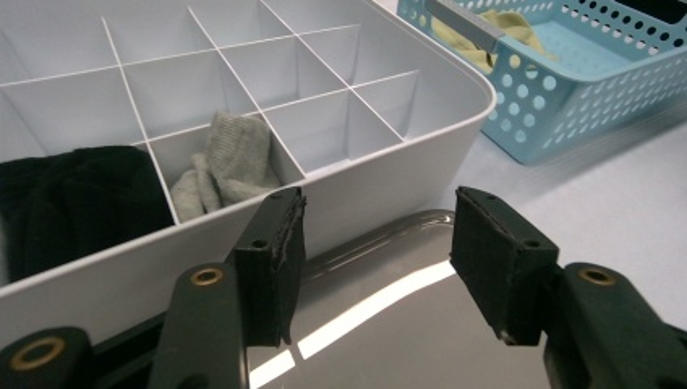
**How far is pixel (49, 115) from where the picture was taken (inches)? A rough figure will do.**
8

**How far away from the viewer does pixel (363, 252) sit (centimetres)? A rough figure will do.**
21

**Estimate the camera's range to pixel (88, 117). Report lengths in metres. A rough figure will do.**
0.23

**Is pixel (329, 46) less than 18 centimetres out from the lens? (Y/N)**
N.

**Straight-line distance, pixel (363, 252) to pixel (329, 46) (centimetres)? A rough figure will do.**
18

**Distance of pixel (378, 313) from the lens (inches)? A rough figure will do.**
7

